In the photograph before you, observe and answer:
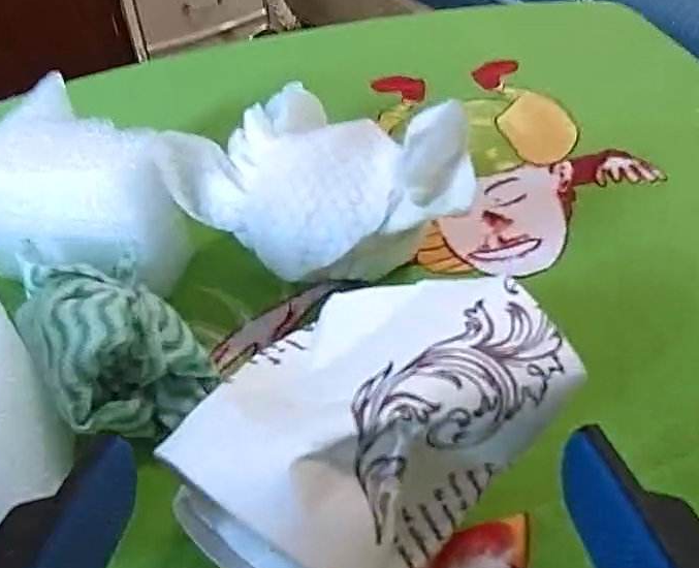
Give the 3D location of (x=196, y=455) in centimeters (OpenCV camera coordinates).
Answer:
(-2.6, 2.9, 10.2)

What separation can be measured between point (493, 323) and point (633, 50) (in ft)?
0.864

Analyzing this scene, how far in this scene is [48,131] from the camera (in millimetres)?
194

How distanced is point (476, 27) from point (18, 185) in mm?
257

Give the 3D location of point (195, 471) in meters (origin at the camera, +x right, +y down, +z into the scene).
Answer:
(-0.025, 0.031, 0.100)

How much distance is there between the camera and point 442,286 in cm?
12.2

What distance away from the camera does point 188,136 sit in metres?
0.186

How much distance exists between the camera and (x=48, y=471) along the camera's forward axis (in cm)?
12.6

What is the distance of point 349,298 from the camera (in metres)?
0.128

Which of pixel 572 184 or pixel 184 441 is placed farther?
pixel 572 184

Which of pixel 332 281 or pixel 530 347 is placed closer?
pixel 530 347

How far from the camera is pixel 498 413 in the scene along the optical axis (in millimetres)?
105

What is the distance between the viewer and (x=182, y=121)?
290mm

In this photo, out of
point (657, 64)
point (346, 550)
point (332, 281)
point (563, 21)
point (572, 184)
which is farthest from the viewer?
point (563, 21)

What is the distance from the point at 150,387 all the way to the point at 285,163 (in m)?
0.072

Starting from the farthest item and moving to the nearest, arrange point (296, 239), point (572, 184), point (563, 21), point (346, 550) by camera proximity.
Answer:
point (563, 21)
point (572, 184)
point (296, 239)
point (346, 550)

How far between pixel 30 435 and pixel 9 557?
0.052m

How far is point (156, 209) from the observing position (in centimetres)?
18.3

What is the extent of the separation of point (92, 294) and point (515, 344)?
9.9 cm

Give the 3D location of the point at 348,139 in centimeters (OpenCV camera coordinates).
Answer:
(0.0, -4.2, 18.2)

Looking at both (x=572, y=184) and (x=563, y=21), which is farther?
(x=563, y=21)

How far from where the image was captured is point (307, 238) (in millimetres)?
176

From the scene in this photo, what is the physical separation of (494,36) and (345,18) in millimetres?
1306
